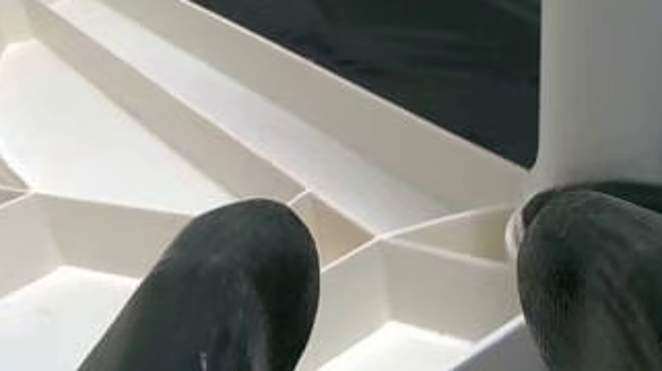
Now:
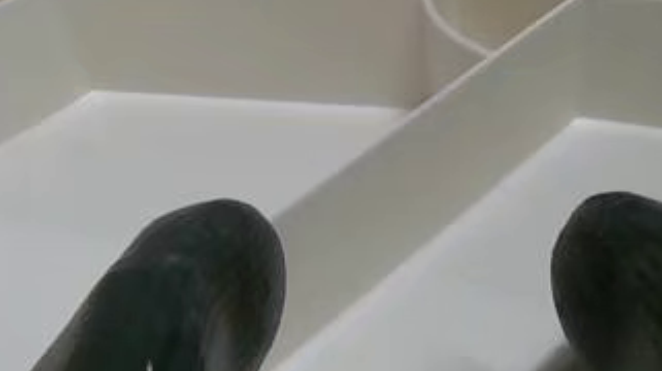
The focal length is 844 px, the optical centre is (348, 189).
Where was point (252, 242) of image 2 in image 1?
on the gripper
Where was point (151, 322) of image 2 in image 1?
on the gripper
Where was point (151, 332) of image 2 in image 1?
on the gripper
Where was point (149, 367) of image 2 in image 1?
on the gripper
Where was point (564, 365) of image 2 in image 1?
on the gripper
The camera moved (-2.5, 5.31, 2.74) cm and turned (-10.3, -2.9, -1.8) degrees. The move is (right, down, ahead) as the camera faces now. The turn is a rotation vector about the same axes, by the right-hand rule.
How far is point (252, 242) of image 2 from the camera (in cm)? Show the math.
Same point in image 1: it moves with the camera, so can't triangulate
Estimated depth ≈ 9.1 cm
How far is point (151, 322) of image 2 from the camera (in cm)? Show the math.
Same point in image 1: it moves with the camera, so can't triangulate
Estimated depth ≈ 6.9 cm
